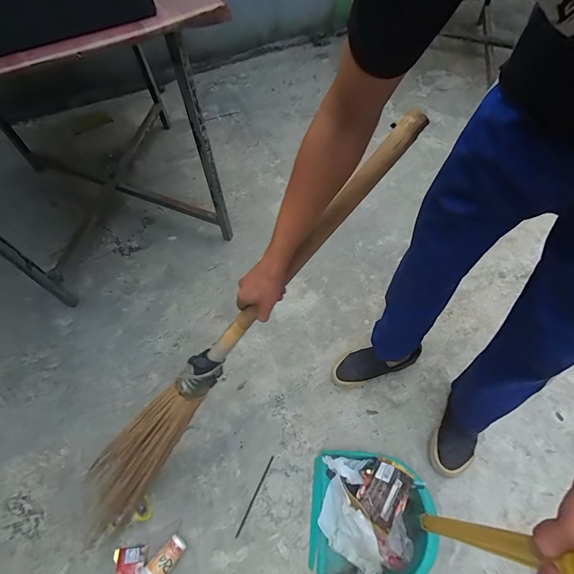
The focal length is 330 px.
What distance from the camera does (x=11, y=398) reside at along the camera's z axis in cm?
104.2

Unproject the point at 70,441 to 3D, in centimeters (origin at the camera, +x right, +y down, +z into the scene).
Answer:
(-63.0, 44.8, 95.4)

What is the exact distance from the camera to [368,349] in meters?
1.010

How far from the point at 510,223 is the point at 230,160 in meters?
1.293

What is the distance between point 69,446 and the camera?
0.948 metres

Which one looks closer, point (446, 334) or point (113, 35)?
point (113, 35)

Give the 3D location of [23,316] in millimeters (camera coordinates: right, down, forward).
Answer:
(-957, 108, 1194)

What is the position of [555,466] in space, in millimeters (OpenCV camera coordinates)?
(714, 477, 874)

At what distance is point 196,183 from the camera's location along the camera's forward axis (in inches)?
58.06

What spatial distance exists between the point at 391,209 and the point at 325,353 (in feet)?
2.248

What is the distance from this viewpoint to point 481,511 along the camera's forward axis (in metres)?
0.824

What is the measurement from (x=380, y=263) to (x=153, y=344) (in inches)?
33.29

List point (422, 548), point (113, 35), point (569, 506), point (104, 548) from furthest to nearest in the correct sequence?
point (104, 548) → point (422, 548) → point (113, 35) → point (569, 506)

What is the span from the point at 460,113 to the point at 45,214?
6.775 feet

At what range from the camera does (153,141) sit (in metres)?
1.544

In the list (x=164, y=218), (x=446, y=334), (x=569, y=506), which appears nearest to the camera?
(x=569, y=506)

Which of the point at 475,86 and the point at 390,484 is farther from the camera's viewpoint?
the point at 475,86

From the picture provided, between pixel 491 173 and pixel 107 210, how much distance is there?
1475mm

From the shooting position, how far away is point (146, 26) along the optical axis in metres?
0.594

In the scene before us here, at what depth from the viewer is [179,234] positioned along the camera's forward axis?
1.344m

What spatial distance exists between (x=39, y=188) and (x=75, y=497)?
52.00 inches

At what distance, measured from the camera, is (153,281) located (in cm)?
122.6

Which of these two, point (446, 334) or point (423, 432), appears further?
point (446, 334)
